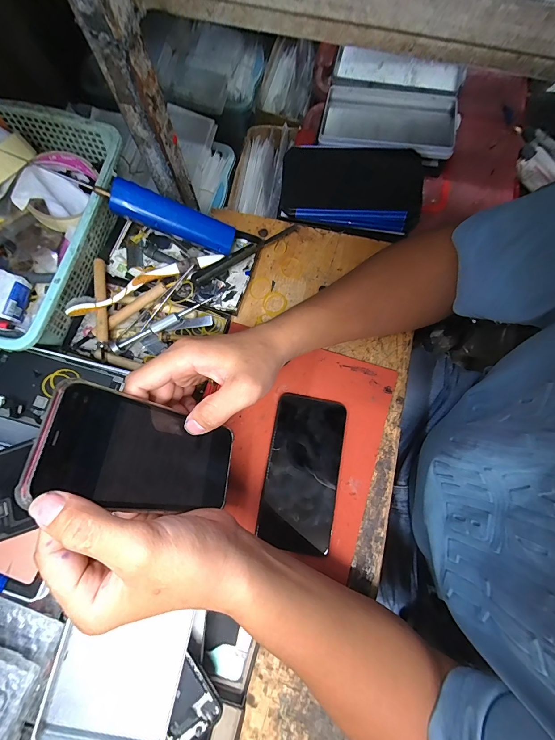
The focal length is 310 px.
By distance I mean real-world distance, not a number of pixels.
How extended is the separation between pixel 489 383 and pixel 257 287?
276mm

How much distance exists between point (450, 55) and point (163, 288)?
309 millimetres

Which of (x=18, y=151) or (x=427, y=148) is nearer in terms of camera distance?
(x=18, y=151)

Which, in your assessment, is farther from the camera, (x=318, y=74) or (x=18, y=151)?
(x=318, y=74)

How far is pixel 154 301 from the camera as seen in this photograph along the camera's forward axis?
0.37 m

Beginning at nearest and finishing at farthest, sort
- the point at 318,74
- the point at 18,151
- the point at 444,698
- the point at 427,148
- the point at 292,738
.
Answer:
the point at 444,698 < the point at 292,738 < the point at 18,151 < the point at 427,148 < the point at 318,74

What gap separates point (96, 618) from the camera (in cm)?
17.3

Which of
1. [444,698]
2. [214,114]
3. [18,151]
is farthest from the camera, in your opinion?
[214,114]

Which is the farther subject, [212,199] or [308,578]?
[212,199]

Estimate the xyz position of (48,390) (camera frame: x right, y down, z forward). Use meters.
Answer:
(-0.236, 0.021, 0.324)

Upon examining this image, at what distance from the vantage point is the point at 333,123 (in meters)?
0.45

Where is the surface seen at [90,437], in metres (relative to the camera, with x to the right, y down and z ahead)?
(-0.119, 0.043, 0.200)

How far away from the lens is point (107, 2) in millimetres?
199

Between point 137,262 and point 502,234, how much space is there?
0.38 metres

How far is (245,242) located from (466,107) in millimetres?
349

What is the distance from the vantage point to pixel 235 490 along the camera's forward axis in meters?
0.34

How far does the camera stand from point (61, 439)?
187 mm

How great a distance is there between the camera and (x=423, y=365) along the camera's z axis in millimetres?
492

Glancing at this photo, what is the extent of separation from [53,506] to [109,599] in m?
0.06

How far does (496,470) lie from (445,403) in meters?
0.21

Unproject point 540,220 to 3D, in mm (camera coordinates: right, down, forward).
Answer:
(192, -110, 229)

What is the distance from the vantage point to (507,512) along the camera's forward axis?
0.28 meters

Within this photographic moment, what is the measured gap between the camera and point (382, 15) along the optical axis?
7.68 inches
